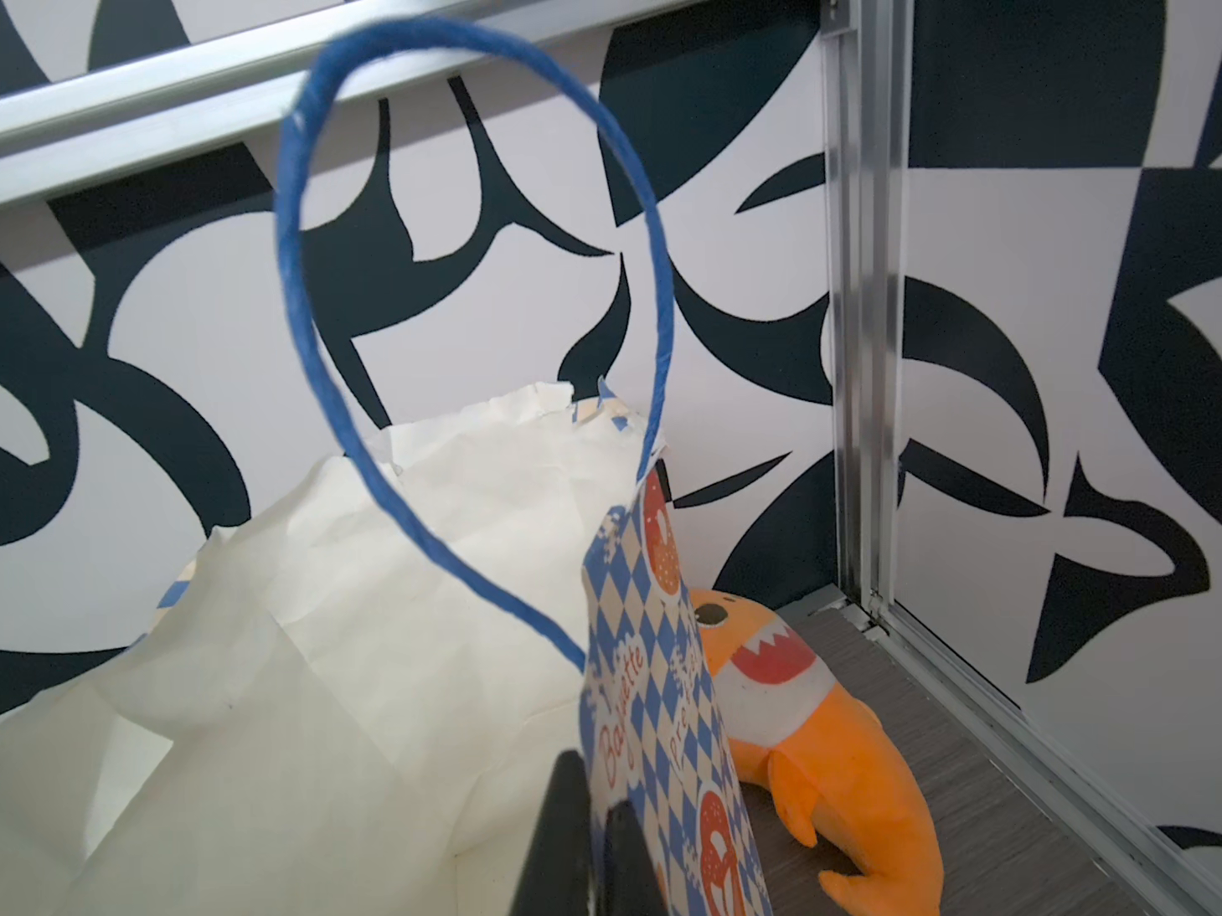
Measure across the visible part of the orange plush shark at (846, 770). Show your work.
Real size ≈ 7.6 cm
Edges: (781, 821), (889, 738)
Apparent size = √((889 − 781)² + (821 − 738)²) = 136 px
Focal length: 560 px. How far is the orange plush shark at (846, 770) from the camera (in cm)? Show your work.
Distance from the camera = focal length × real size ÷ apparent size = 560 × 7.6 ÷ 136 = 31.3 cm
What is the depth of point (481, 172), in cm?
30.5
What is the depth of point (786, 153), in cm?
35.5
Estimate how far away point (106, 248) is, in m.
0.268
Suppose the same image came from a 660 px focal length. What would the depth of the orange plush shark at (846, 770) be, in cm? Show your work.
Distance from the camera = focal length × real size ÷ apparent size = 660 × 7.6 ÷ 136 = 36.9 cm
